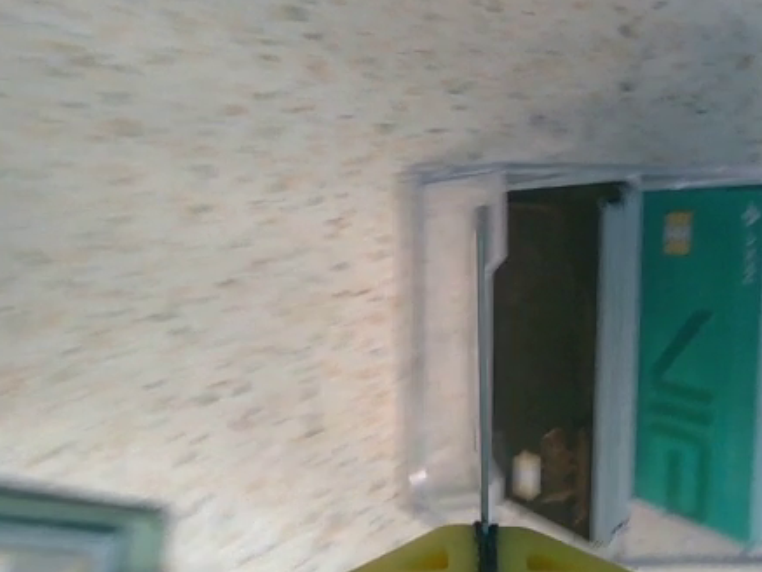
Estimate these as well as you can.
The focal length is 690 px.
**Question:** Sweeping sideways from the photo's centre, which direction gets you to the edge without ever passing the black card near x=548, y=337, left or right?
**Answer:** left

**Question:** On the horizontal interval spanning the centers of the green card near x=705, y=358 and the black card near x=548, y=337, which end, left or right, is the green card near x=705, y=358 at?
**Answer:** right

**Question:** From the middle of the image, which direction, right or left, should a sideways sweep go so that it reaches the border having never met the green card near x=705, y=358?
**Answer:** left

